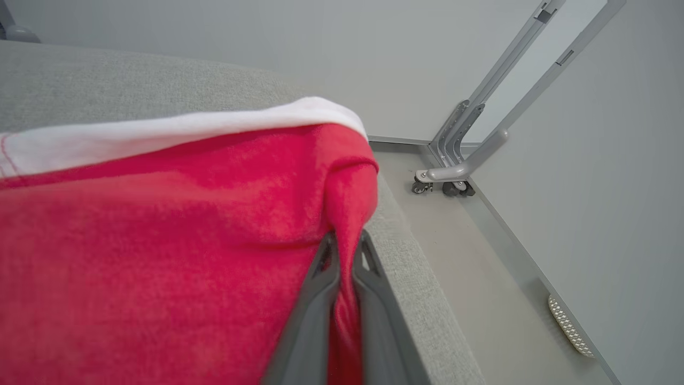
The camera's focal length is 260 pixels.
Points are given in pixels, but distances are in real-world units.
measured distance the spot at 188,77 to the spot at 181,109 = 5 centimetres.
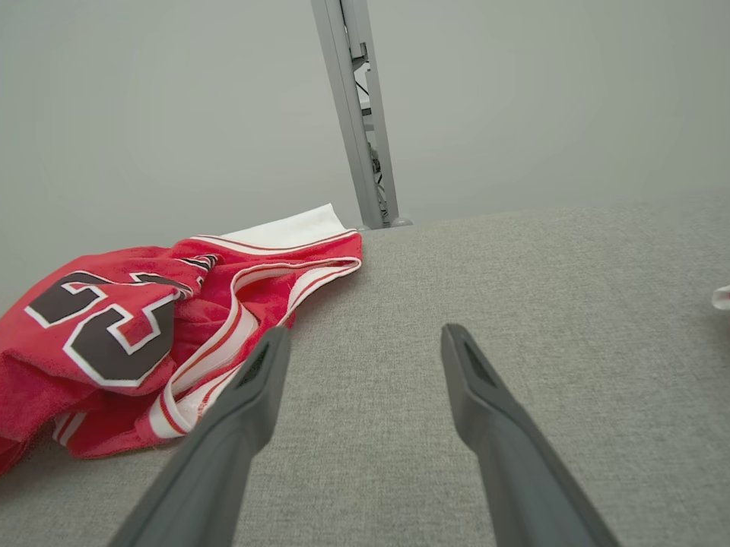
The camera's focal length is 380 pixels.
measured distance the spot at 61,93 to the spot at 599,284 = 77 centimetres.
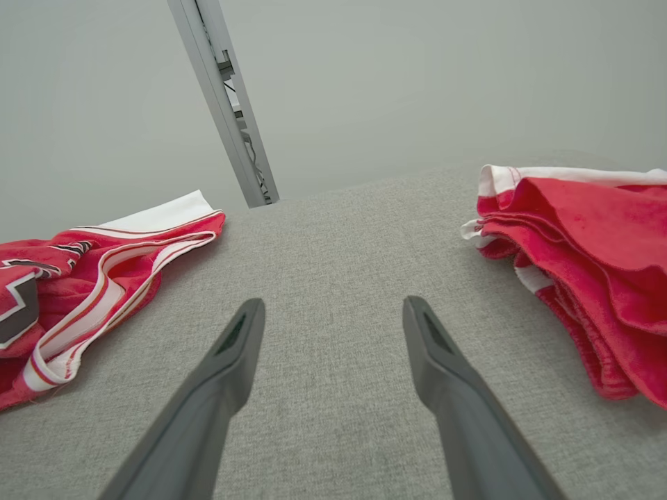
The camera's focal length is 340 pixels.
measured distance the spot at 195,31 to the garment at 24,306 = 51 centimetres.
